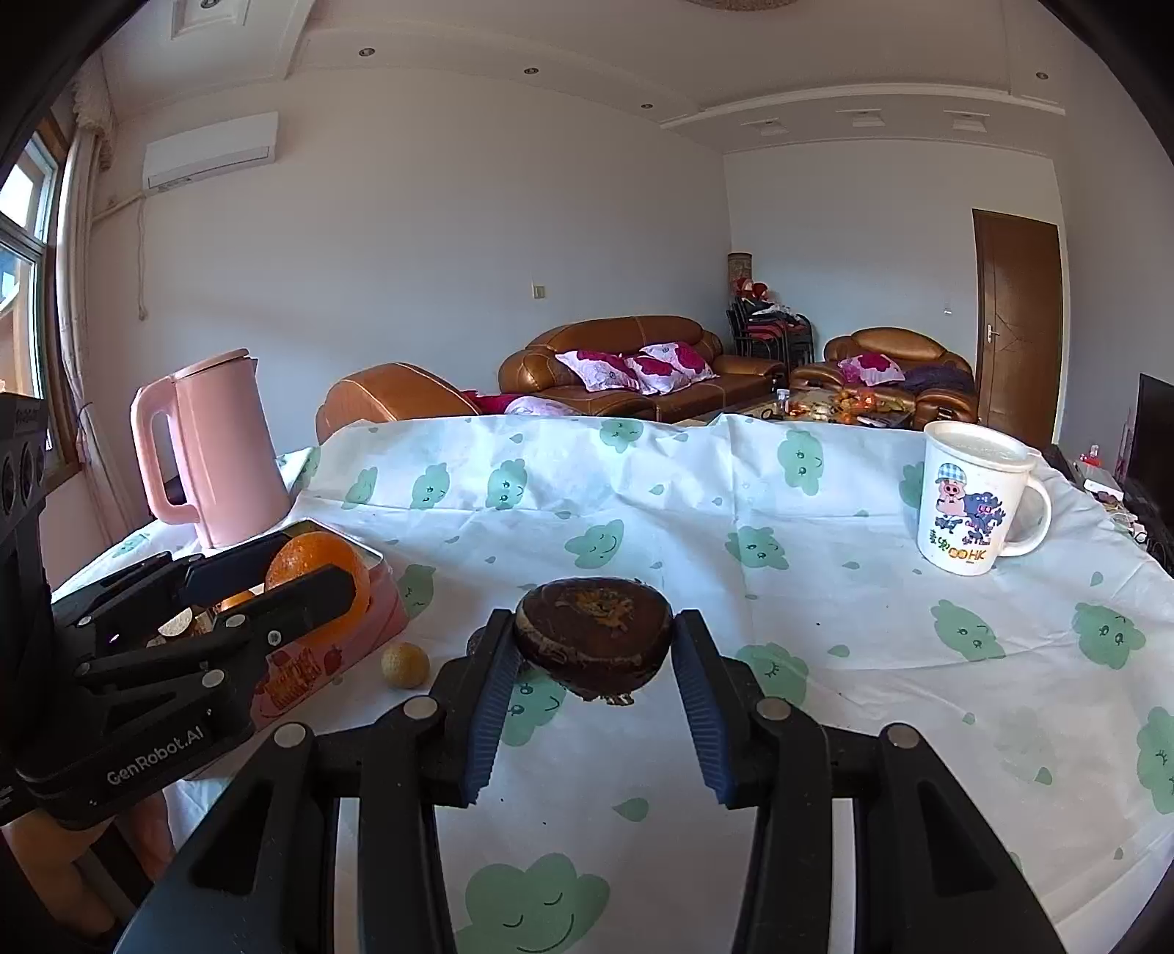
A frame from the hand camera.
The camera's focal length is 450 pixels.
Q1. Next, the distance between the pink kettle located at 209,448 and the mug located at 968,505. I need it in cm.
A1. 70.9

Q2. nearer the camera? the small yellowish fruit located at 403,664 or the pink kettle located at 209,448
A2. small yellowish fruit

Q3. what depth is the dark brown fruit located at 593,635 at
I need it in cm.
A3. 10.6

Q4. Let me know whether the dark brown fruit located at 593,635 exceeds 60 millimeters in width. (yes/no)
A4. no

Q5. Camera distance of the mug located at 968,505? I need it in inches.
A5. 9.2

